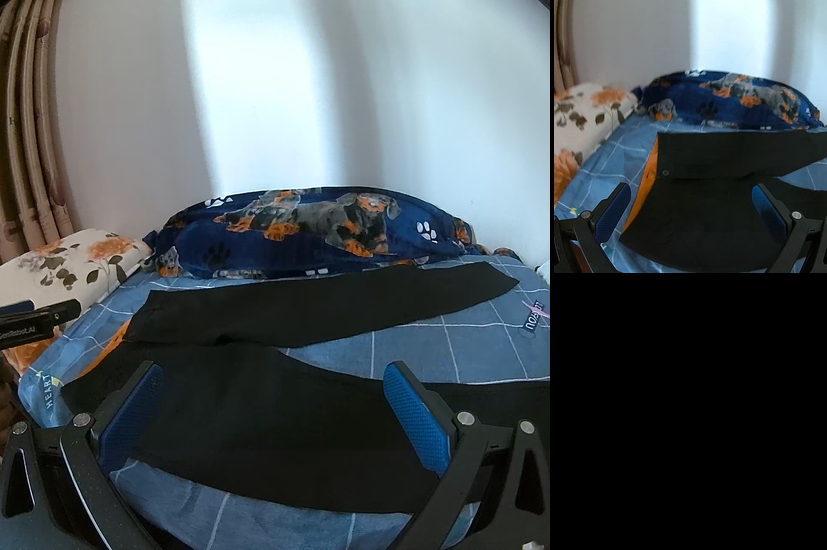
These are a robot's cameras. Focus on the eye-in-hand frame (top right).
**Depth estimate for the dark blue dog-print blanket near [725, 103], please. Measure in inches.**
18.6in

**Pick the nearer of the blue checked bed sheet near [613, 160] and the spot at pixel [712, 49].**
The blue checked bed sheet near [613, 160]

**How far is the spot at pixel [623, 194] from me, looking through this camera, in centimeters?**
8.9cm

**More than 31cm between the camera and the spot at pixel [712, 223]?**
No

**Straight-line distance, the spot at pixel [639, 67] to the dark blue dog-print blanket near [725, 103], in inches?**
17.4in

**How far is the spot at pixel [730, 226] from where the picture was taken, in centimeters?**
20.7cm

